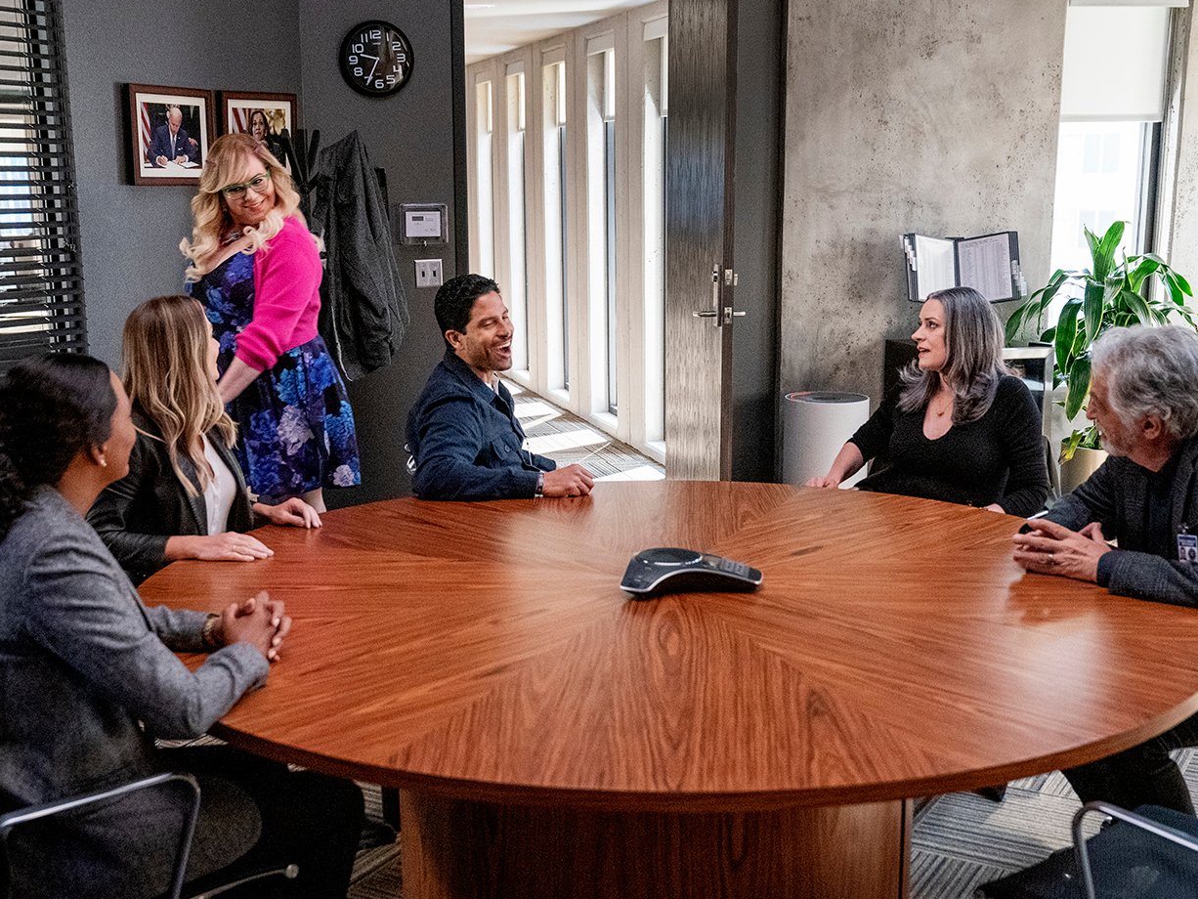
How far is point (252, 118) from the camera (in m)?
5.270
